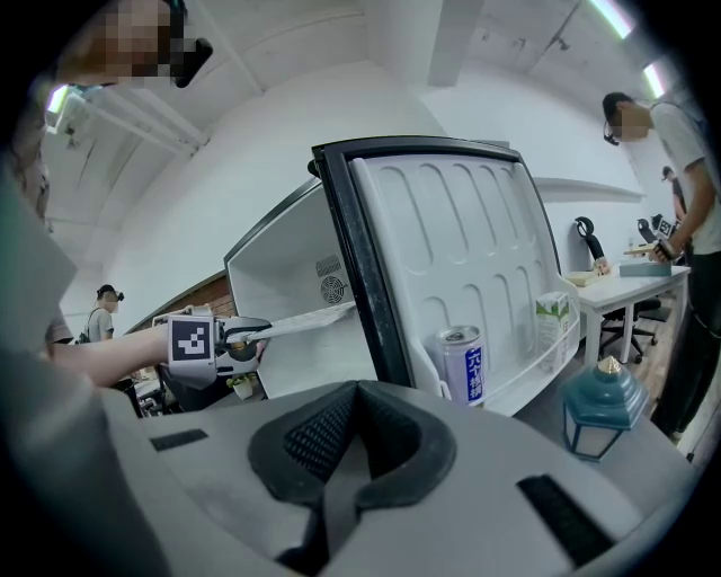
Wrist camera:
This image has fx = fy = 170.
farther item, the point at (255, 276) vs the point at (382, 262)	point at (255, 276)
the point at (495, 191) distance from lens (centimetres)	20.8
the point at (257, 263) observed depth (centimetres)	43.5
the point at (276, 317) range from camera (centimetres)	49.9
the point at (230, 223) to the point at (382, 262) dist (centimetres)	126.4
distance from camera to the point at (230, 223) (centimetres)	94.5
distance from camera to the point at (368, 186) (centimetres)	17.5
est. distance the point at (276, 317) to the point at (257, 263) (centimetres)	17.5
